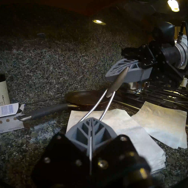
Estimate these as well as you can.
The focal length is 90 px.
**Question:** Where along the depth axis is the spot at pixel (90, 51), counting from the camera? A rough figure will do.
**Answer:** around 0.55 m

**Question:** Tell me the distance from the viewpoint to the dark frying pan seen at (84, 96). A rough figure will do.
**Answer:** around 0.47 m

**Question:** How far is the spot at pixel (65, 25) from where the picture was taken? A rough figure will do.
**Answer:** around 0.41 m

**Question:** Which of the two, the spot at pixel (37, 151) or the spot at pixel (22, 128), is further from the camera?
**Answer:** the spot at pixel (22, 128)

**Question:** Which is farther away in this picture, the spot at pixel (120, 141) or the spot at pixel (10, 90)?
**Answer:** the spot at pixel (10, 90)

